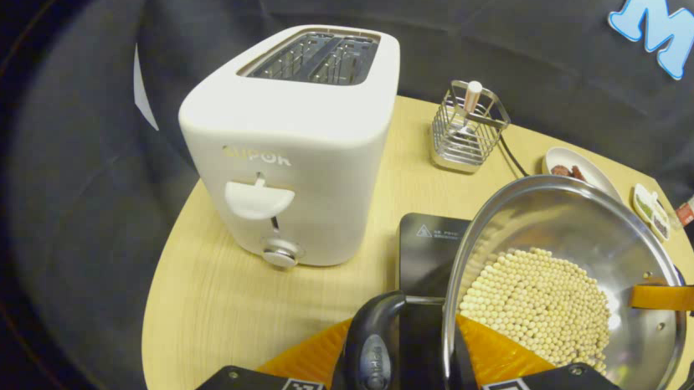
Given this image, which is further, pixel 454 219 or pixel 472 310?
pixel 454 219

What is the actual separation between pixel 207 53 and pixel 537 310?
671mm

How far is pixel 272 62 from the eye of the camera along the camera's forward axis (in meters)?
0.177

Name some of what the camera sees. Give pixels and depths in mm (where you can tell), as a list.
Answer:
- white toaster (290,148): 122 mm
- black induction cooktop (429,248): 219 mm
- wire basket (468,127)
- steel pot (567,265): 182 mm

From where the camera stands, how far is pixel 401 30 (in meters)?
0.375

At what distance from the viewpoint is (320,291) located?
0.234m

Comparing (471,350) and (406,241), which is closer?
(471,350)

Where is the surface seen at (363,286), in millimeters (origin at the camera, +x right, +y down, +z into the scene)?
(13, 98, 240)

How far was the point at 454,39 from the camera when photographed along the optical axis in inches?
14.61

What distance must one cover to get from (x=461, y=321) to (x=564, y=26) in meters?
0.574

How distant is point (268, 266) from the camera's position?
245 millimetres

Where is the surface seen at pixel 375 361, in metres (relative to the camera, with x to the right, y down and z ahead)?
(0.007, 0.073, 0.084)

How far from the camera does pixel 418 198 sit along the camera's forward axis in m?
0.318

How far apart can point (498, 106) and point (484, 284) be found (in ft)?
0.925

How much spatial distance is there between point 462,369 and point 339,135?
12.4cm

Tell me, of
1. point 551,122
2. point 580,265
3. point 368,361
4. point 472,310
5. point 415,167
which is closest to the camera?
point 368,361

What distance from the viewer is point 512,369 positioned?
64 mm

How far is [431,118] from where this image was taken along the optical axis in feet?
1.429
